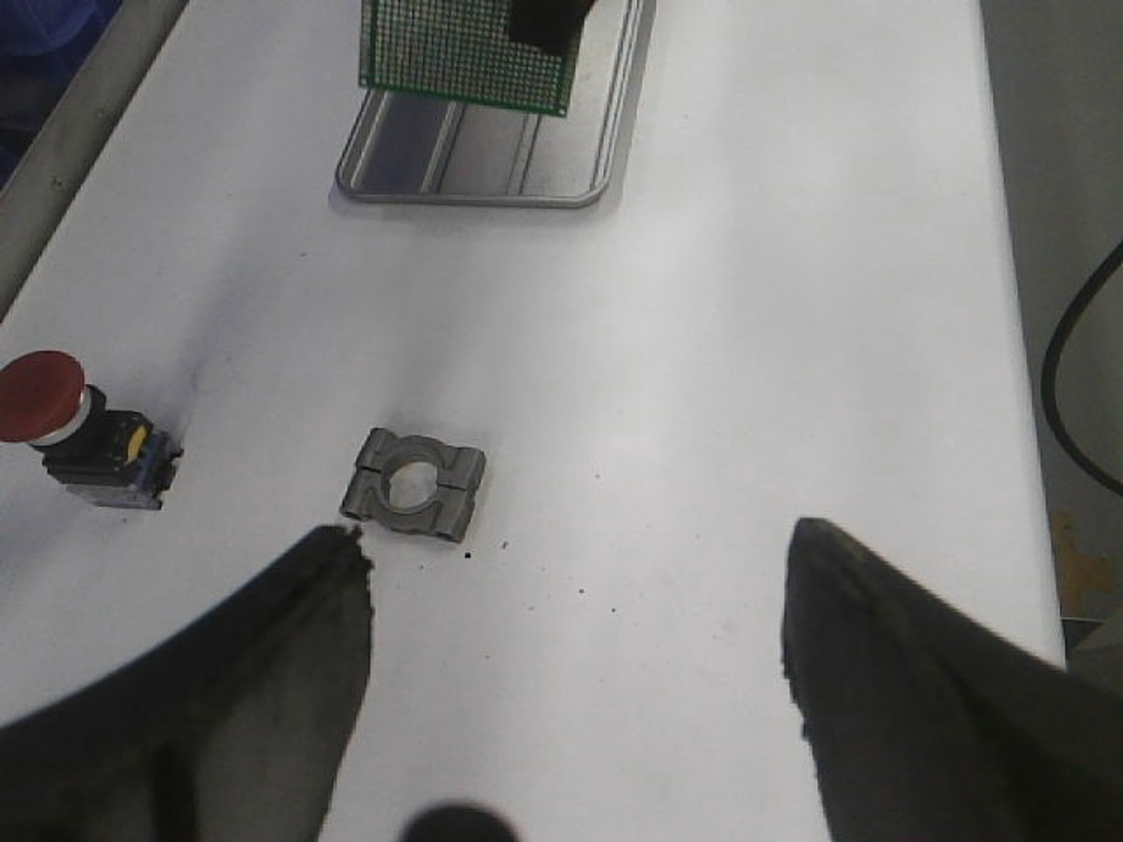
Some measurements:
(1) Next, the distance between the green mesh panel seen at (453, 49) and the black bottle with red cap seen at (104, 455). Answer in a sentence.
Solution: It comes to 20.9 cm.
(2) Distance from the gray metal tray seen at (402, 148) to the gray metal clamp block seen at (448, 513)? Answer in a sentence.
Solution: It comes to 22.2 cm.
